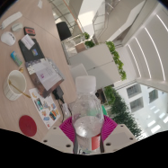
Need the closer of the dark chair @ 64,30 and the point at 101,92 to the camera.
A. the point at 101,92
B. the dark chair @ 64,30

B.

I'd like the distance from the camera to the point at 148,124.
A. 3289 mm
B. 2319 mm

A.

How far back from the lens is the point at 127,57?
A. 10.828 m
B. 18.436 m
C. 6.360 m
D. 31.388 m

C.

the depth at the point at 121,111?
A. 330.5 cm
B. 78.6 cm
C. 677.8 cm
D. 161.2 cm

A.

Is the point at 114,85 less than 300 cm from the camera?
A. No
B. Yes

A.

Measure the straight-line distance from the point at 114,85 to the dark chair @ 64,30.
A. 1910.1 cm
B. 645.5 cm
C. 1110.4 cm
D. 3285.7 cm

B.

